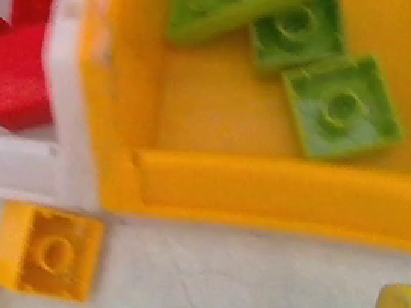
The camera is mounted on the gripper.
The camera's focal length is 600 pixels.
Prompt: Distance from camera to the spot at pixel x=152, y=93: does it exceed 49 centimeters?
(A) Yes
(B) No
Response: (B)

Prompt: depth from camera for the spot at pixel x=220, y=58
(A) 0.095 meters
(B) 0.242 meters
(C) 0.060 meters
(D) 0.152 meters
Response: (B)

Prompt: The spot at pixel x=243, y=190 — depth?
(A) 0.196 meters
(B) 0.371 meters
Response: (A)

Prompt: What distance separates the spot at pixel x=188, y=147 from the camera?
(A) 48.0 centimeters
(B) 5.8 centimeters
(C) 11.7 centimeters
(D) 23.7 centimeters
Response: (D)

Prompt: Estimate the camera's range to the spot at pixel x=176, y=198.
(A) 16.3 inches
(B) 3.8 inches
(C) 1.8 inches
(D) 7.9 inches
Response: (D)

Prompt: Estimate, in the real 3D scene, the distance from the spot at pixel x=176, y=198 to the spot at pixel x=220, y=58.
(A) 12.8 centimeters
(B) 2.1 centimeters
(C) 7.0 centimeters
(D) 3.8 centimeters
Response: (C)

